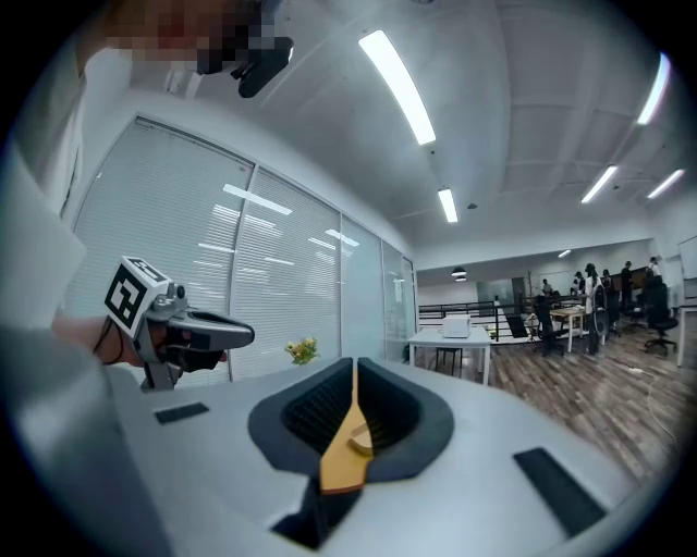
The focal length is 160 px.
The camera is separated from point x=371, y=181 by 116in.
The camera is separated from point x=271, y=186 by 50in.
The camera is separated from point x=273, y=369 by 43in.
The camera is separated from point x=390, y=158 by 97in.
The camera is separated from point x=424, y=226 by 180in.
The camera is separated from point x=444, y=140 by 80in.
